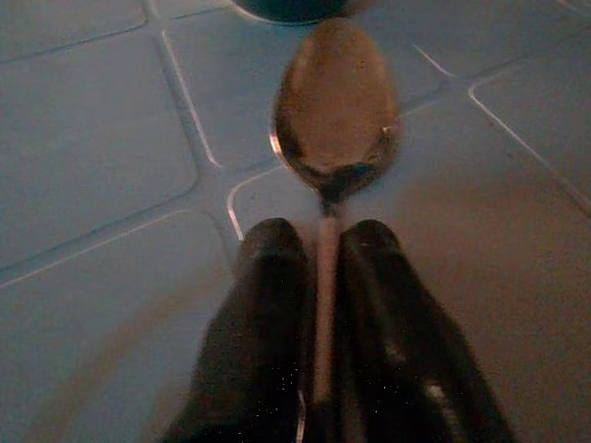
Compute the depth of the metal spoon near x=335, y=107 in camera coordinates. The depth is 5 inches.
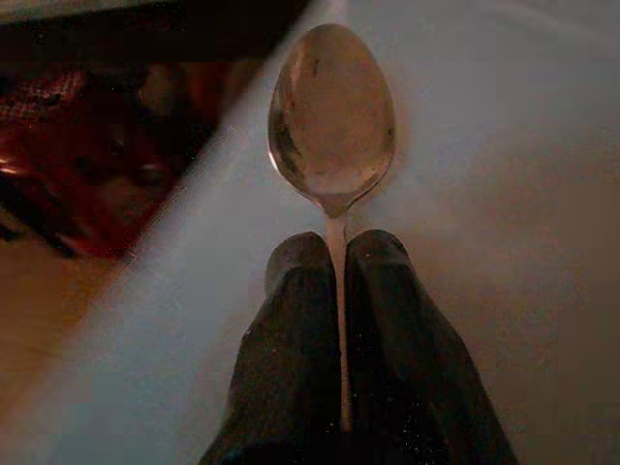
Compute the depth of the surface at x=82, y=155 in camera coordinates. The depth is 33 inches.
